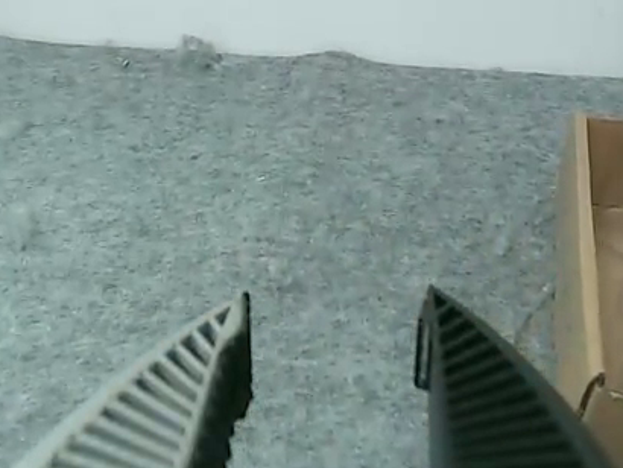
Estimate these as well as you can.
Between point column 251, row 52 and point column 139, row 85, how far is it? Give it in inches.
3.3
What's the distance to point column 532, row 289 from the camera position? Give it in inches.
11.7
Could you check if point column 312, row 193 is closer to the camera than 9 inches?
no
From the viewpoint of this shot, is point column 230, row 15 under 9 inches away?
no
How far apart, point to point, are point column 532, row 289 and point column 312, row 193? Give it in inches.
4.7
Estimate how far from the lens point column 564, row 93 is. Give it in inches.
16.7
